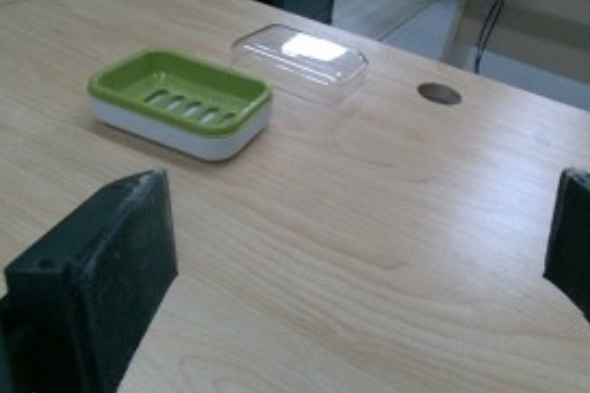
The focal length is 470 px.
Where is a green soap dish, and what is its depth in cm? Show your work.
Position in the image: (207, 109)
Edges: (96, 74), (260, 129)
Size in the image = sqrt((260 - 96)^2 + (129 - 74)^2) = 173 px
True size: about 13.4 cm
Distance from the camera = focal length * true size / size in the image = 470 * 13.4 / 173 = 36.4 cm
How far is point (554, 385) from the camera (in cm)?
25.0
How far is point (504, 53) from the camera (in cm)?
145.5
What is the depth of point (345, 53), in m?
0.492
